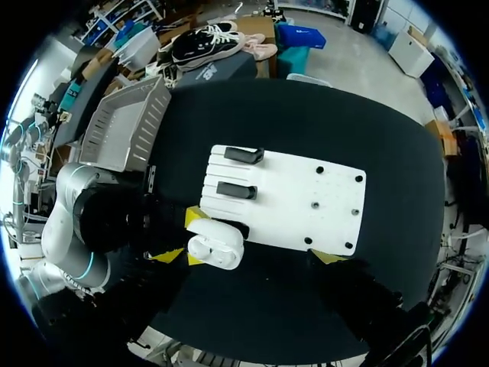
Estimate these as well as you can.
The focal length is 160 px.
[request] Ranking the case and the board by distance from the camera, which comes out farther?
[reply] As for the case and the board, the farther away is the board.
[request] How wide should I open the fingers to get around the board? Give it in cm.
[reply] The span of the board from edge to edge is 15.9 cm.
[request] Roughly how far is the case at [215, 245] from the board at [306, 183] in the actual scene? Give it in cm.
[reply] Measured in 3D, the distance from the case to the board is 19.3 cm.
